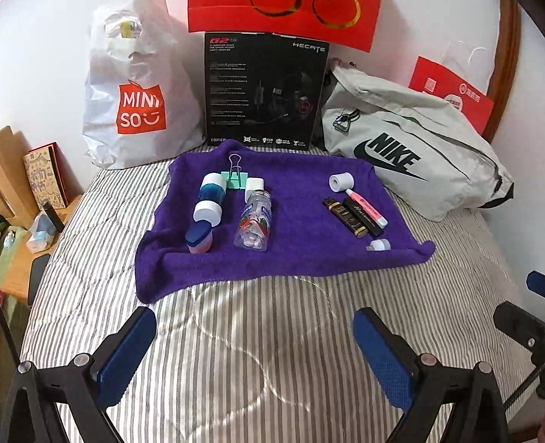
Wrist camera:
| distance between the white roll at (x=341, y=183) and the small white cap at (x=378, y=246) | 12.7 centimeters |
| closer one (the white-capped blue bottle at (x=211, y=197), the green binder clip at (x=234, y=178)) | the white-capped blue bottle |
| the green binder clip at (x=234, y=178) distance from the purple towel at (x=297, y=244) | 14.0 centimeters |
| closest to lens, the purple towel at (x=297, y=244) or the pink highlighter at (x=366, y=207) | the purple towel |
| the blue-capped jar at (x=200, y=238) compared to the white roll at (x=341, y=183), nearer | the blue-capped jar |
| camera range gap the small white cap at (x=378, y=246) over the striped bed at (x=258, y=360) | 8.8 centimeters |
